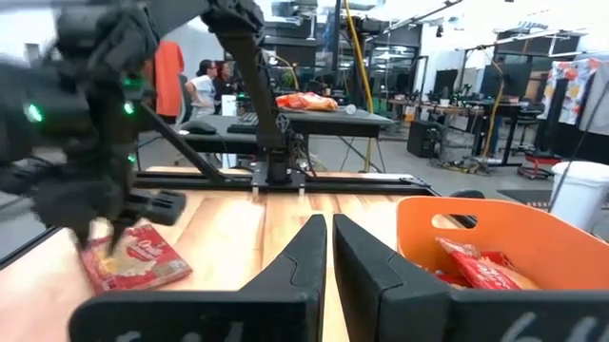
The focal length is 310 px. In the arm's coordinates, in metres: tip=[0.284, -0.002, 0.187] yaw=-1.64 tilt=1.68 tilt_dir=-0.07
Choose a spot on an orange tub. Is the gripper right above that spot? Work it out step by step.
Orange tub: pixel (533, 227)
Where the gripper would land: below the image
Offset right in the image ≈ 0.268 m
Offset up in the image ≈ 0.230 m
Image right, in the arm's axes = (cos(yaw), sin(yaw)) = (cos(-1.64), sin(-1.64)) = (-0.069, -0.998)
Image up, in the arm's axes = (-sin(yaw), cos(yaw)) = (0.998, -0.069)
Move = offset right × image right + offset up × image up = 0.268 × (-0.069, -0.998) + 0.230 × (0.998, -0.069) = (0.211, -0.283) m
New position = tip + move = (0.284, -0.002) + (0.211, -0.283) = (0.495, -0.285) m
Distance to move = √(0.211² + (-0.283)²) = 0.353 m
Lined up (within 0.02 m)? 0.353 ≥ 0.02, so no
